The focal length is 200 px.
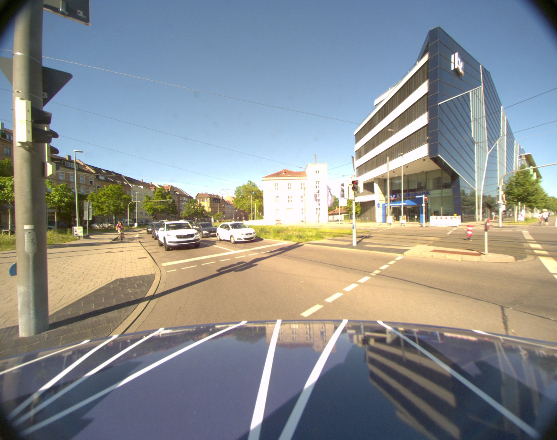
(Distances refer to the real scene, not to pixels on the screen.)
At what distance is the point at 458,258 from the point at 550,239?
9.23 meters

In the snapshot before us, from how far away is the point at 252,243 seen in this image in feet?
43.1

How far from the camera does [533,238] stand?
36.5 ft

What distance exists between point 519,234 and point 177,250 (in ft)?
72.6

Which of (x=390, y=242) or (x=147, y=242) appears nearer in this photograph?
(x=390, y=242)

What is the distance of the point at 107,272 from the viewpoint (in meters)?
6.68

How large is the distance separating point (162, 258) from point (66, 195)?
78.9 ft

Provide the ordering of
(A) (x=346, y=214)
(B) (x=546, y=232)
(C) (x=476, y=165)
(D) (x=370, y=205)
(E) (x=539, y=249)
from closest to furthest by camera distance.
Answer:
(E) (x=539, y=249), (B) (x=546, y=232), (C) (x=476, y=165), (D) (x=370, y=205), (A) (x=346, y=214)

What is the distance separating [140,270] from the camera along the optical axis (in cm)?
704

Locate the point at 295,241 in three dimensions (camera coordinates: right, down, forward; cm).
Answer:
(101, 122, 1234)

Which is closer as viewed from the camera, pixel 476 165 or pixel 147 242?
pixel 147 242

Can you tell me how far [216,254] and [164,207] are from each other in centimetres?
6145

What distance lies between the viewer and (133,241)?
57.8ft

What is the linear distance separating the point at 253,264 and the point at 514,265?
789 centimetres

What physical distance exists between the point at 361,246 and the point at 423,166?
26685mm

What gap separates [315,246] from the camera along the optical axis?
420 inches

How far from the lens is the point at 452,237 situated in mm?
12936

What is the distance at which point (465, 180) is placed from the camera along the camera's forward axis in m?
27.3

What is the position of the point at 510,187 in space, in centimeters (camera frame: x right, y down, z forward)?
(2848, -425, 2417)

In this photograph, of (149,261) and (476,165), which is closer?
(149,261)

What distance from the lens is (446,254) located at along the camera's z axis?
6910mm

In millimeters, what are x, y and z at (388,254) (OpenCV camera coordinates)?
(4317, 1294, 7763)

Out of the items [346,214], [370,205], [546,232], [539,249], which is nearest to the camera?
[539,249]
